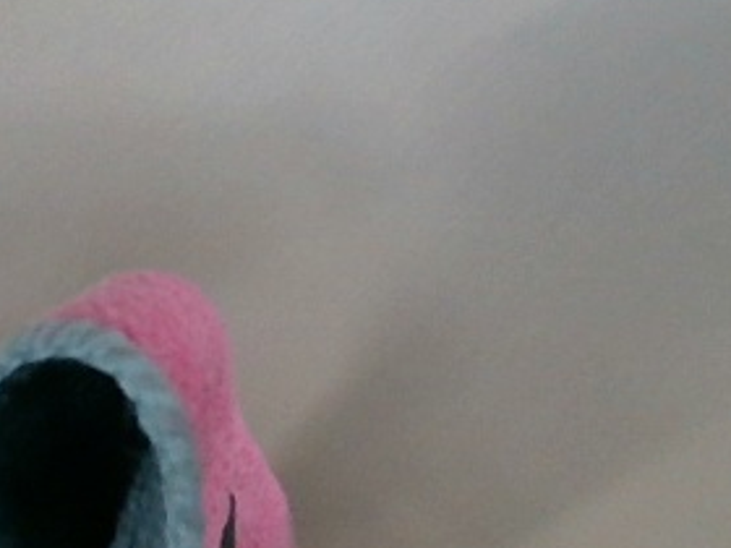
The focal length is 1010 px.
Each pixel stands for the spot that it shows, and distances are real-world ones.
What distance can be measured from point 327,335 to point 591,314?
0.066 meters

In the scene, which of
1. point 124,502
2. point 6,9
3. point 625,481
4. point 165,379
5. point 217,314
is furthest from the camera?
point 625,481

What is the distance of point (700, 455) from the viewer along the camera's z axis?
10.82 inches

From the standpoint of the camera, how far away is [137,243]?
23.6 centimetres

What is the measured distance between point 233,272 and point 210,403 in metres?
0.043

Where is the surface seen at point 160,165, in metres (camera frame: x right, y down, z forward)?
(-0.048, -0.025, 0.233)

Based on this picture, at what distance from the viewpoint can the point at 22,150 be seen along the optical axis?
0.226m

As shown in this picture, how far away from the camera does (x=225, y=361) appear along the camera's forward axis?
240mm

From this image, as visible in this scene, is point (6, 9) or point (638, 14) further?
point (638, 14)

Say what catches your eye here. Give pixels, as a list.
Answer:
- cloth (118, 512)

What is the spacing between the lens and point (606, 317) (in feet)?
0.858

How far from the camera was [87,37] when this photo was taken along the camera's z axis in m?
0.223

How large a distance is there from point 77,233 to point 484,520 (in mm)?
126

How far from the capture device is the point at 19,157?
227mm

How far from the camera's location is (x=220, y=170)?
0.774ft

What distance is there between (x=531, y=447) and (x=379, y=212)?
2.85 inches

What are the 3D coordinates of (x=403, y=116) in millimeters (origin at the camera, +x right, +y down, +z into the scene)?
(9, -38, 241)

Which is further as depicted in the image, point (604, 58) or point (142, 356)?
point (604, 58)
